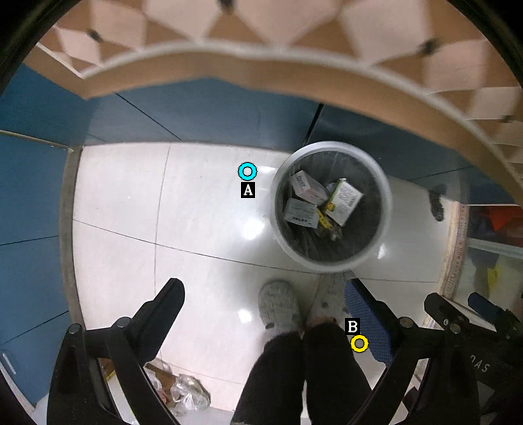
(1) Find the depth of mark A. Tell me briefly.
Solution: Approximately 57 centimeters.
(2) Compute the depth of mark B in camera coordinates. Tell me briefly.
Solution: 55 centimeters, roughly.
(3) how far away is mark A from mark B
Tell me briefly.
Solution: Somewhere around 69 centimeters.
